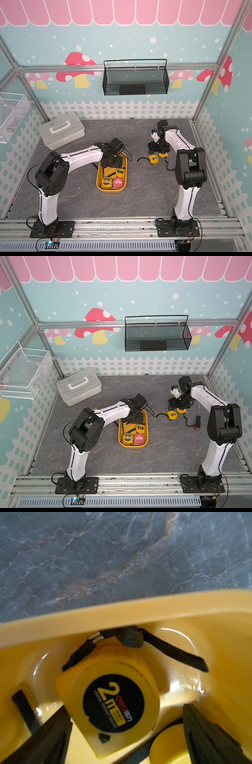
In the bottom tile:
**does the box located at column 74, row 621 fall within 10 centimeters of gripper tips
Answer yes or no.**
Yes

